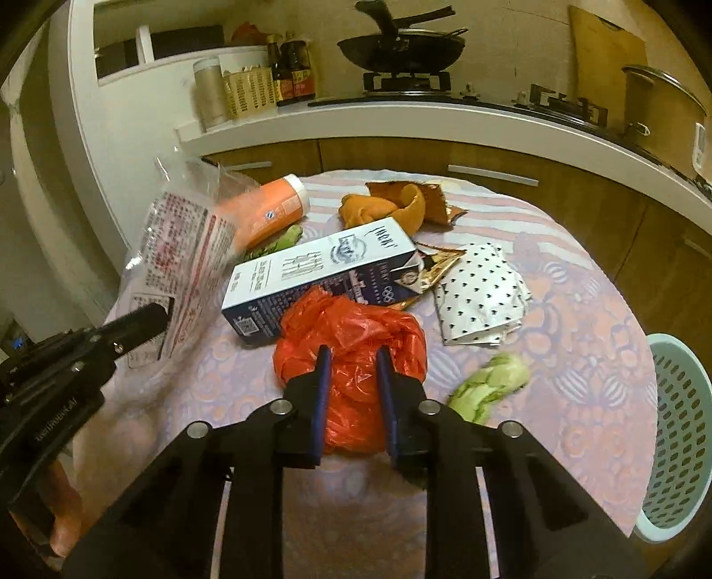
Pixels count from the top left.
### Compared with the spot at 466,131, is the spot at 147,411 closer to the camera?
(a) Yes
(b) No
a

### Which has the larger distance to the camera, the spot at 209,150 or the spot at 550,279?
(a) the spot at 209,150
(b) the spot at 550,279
a

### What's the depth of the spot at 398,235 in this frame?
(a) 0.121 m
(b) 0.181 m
b

